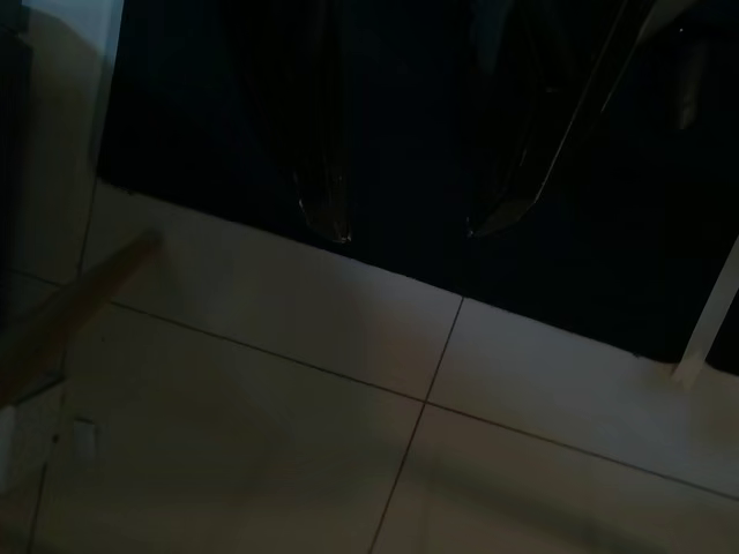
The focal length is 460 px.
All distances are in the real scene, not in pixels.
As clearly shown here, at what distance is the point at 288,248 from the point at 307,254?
28 millimetres

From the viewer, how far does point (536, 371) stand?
0.634 meters

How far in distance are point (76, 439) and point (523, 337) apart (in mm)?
729

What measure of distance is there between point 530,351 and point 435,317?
0.454 feet

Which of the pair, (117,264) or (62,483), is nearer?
(117,264)

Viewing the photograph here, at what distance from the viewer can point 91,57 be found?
0.572m

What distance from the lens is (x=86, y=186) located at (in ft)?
2.015

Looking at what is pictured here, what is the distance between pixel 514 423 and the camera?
65.7 centimetres

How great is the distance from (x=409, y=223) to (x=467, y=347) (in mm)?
191

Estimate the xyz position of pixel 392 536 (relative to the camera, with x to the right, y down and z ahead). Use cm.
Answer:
(3.5, 40.1, 72.6)

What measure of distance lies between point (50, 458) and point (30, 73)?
1.976 feet

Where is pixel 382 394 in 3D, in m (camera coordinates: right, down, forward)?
(0.018, 0.158, 0.665)

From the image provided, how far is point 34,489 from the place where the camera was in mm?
778

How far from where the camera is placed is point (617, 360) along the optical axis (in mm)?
619

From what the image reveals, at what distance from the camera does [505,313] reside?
620 mm

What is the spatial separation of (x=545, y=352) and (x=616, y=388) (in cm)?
11.1

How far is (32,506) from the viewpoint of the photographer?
0.785 metres

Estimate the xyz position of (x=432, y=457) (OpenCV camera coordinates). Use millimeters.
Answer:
(93, 258, 683)

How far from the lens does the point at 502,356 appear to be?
2.081 feet

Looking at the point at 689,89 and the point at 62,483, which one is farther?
the point at 62,483
